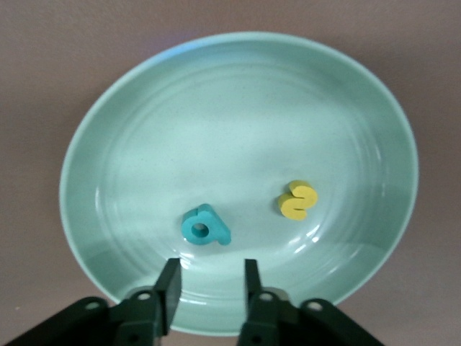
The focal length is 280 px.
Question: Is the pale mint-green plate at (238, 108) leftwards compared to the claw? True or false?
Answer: False.

